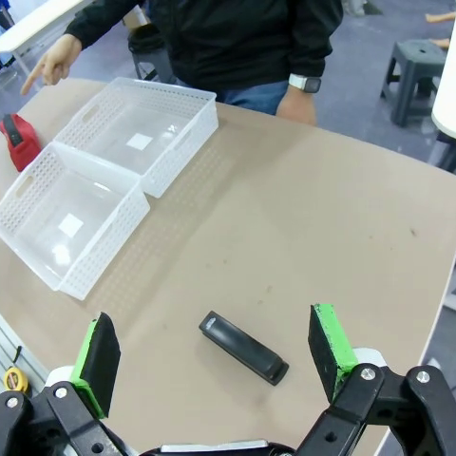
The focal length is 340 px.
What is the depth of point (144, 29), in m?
1.817
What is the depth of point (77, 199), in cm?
61.0
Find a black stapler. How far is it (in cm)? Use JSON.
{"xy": [243, 348], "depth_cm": 38.7}
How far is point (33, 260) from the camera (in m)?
0.515
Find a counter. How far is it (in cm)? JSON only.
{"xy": [341, 219], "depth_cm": 49.4}
